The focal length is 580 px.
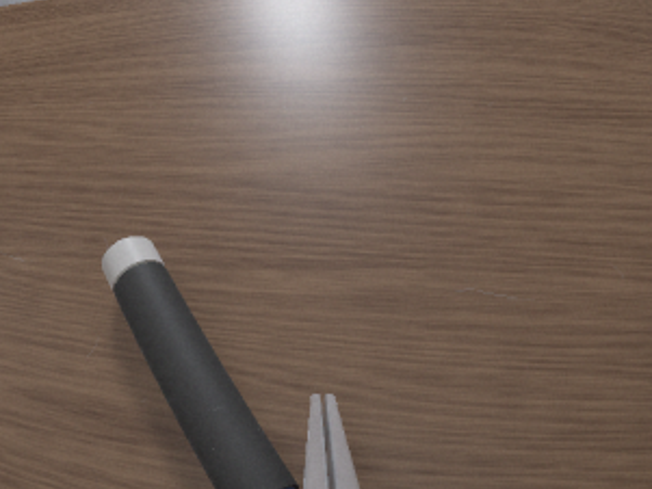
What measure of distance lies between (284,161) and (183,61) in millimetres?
78

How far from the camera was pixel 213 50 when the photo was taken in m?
0.235

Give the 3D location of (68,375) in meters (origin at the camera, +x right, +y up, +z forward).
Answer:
(-0.076, -0.040, 0.160)

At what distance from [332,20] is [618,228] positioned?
14.5 cm

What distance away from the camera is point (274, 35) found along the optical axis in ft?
0.774

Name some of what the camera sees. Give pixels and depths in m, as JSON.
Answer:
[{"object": "marker", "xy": [206, 399], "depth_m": 0.135}]

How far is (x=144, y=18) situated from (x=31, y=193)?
0.358ft

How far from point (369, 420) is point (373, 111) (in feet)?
0.361

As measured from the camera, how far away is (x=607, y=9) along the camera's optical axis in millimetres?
225

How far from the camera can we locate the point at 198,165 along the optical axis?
200mm

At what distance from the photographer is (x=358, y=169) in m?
0.190

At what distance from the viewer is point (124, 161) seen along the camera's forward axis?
0.205 meters

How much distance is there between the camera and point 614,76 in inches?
7.94

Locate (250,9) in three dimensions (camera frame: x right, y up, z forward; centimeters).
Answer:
(-3.4, 10.7, 24.9)

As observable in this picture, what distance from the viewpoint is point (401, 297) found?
0.536 feet
